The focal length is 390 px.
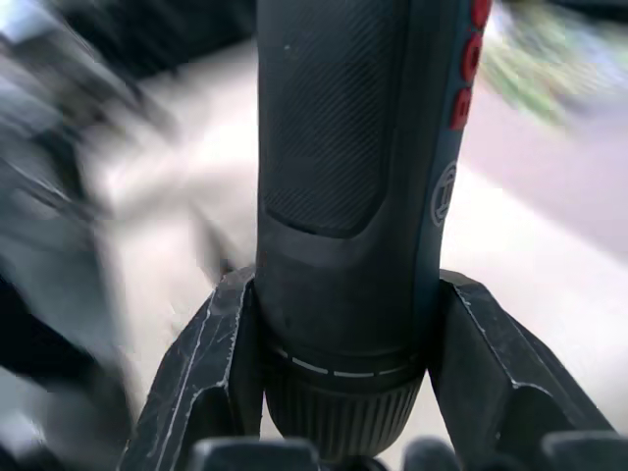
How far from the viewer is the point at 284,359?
0.247 feet

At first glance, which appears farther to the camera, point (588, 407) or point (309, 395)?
point (309, 395)

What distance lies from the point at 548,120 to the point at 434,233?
0.465m

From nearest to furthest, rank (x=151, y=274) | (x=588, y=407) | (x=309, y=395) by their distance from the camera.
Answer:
(x=588, y=407) < (x=309, y=395) < (x=151, y=274)

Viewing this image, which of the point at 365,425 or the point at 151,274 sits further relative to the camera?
the point at 151,274

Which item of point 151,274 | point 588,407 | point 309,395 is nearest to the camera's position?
point 588,407

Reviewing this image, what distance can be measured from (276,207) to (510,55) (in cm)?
59.2

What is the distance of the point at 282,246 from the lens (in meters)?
0.068

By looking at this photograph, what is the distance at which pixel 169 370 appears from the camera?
0.200 feet

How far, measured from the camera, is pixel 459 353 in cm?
7.1

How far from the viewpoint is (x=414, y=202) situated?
6.2 cm

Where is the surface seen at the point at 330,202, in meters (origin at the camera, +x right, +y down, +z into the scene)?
(0.002, -0.005, 0.061)

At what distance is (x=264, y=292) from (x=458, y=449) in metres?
0.046

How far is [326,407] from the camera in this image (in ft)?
0.249

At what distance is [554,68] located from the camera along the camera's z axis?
479 mm

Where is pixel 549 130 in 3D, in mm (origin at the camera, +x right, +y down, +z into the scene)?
(270, -123, 438)

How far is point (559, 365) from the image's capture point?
0.197 feet

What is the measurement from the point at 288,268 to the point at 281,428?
43mm

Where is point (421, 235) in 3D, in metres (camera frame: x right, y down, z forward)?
(0.018, 0.000, 0.065)

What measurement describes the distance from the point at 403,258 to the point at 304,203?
0.019 meters

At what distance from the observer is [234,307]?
0.070 metres
